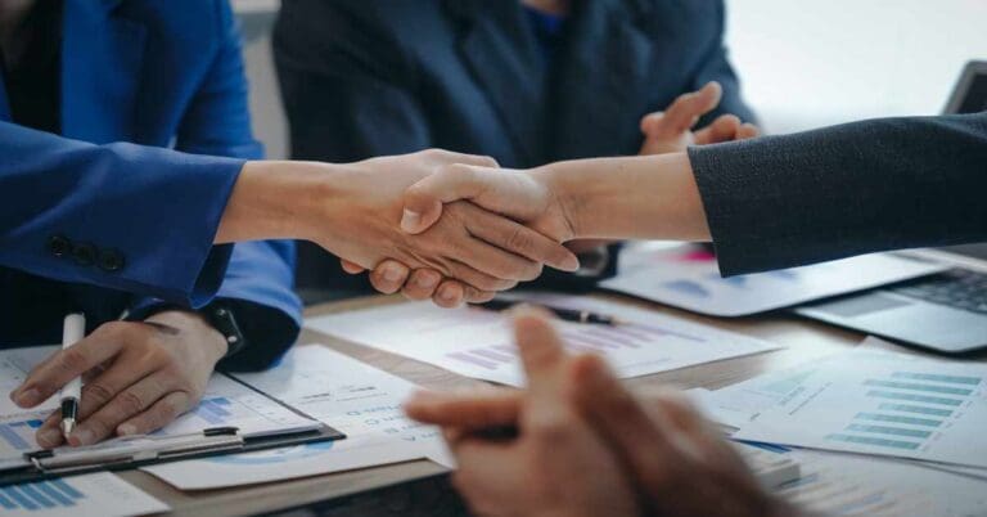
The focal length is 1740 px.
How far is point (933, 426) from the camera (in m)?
1.049
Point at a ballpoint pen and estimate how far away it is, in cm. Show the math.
Pixel: (557, 311)
Edges: (480, 304), (620, 322)
Size in pixels = √((620 - 480)² + (322 - 304)²) = 141 px
Real size ≈ 10.4 cm
Distance = focal length × real size / size in pixels = 1740 × 10.4 / 141 = 128.3 cm
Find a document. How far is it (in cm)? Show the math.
Pixel: (499, 349)
Edges: (306, 326), (773, 345)
Size in pixels = √((773 - 306)² + (345 - 326)²) = 467 px
Real size ≈ 33.2 cm
Distance = focal length × real size / size in pixels = 1740 × 33.2 / 467 = 123.7 cm
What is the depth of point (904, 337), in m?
1.225
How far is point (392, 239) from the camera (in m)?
1.226
